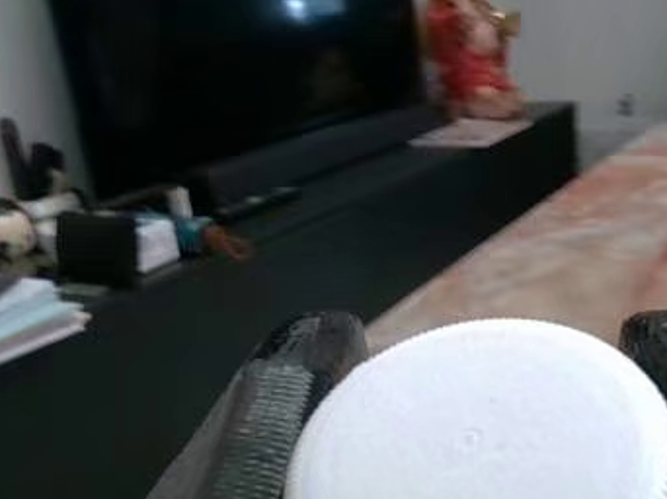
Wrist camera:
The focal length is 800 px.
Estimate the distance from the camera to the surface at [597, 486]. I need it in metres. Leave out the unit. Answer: 0.058
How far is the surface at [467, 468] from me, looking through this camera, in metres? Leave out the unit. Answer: 0.062
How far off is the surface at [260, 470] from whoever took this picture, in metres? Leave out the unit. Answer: 0.066
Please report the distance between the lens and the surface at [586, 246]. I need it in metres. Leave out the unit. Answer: 0.581
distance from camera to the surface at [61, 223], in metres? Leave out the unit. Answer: 1.140
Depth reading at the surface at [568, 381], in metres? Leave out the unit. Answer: 0.067
